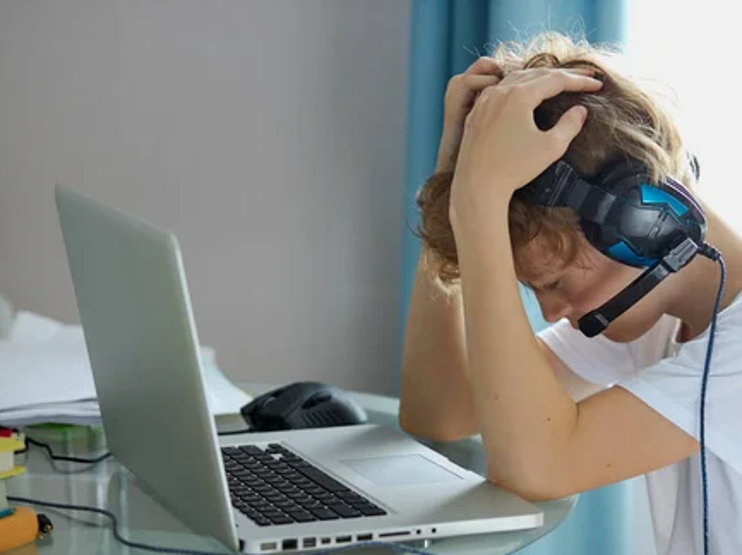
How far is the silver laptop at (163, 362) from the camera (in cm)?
110.7
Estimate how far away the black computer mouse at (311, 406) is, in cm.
145.2
